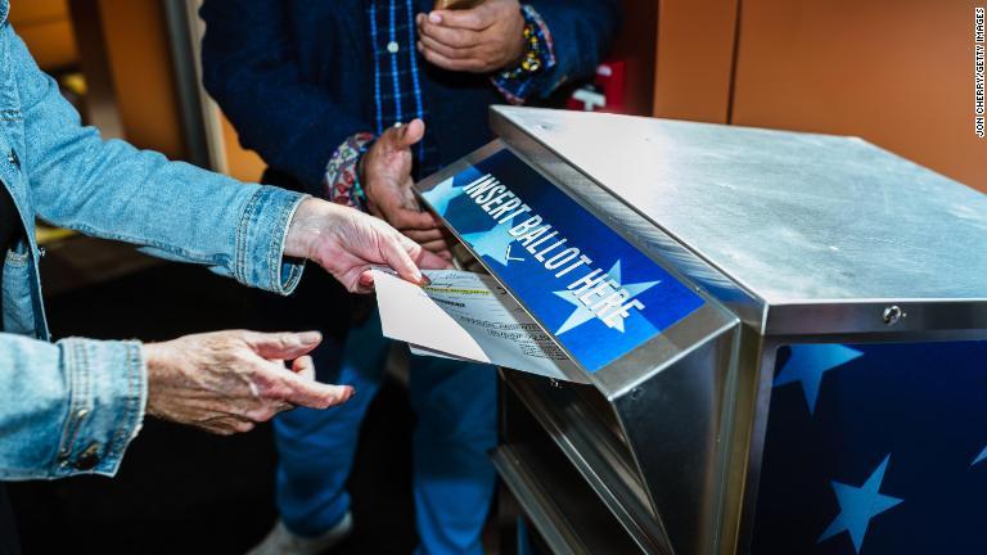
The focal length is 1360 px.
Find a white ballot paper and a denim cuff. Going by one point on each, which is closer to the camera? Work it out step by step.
White ballot paper: at (468, 324), depth ≈ 128.7 cm
Denim cuff: at (100, 404), depth ≈ 113.7 cm
Compare the depths: 113.7 < 128.7
Closer to the camera: denim cuff
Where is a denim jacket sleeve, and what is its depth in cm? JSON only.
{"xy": [147, 193], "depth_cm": 139.8}
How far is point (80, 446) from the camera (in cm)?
115.0
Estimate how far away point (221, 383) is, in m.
1.18
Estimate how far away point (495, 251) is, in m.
1.26
